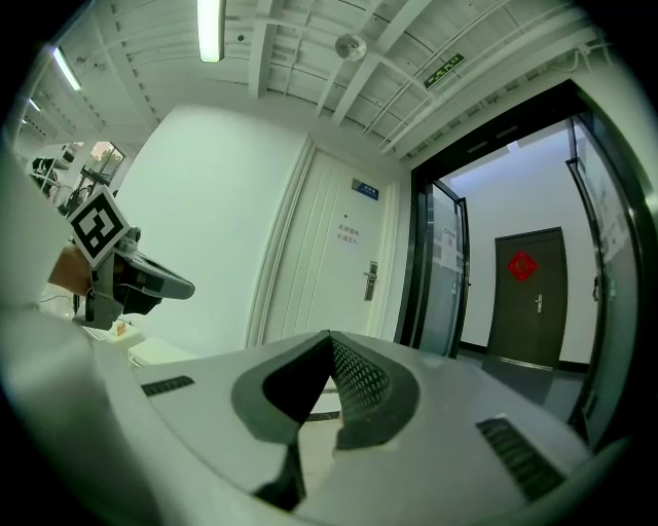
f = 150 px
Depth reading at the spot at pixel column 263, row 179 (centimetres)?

From the viewpoint of this photo, the spot at pixel column 263, row 179 is 103.8 centimetres away.

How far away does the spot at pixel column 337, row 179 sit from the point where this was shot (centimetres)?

The distance between the lens and the spot at pixel column 337, row 179 is 130.6 centimetres.

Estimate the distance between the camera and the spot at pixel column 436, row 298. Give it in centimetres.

Along the camera's viewing axis, the spot at pixel column 436, row 298 is 130.7 centimetres out.

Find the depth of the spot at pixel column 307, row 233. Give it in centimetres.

The spot at pixel column 307, row 233 has a depth from the camera of 116.3 centimetres.

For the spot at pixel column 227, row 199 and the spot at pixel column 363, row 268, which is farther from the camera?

From the camera's viewpoint, the farther of the spot at pixel column 227, row 199 and the spot at pixel column 363, row 268 is the spot at pixel column 363, row 268.

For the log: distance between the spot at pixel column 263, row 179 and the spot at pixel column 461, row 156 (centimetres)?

The spot at pixel column 461, row 156 lies at a distance from the spot at pixel column 263, row 179 of about 191.3 centimetres.

